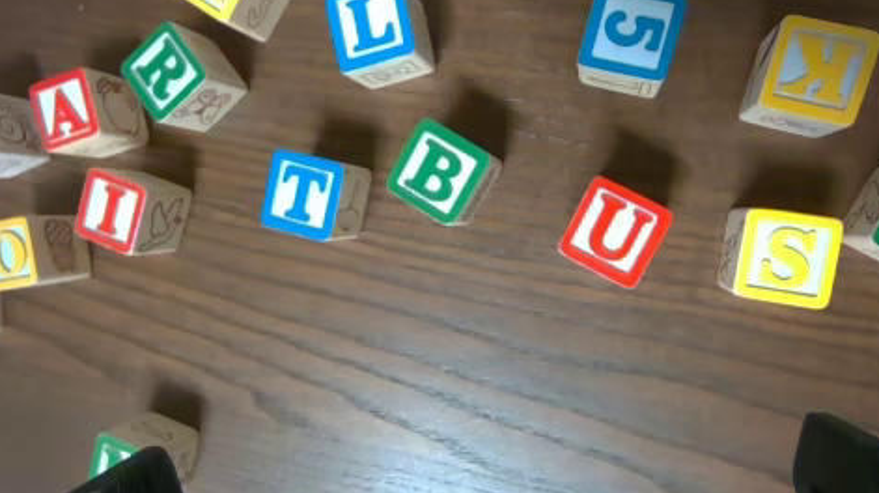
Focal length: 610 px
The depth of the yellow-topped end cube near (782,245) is 197 mm.
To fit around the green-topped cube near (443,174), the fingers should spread 33 mm.
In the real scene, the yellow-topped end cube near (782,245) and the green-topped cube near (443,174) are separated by 117 mm, point to point.
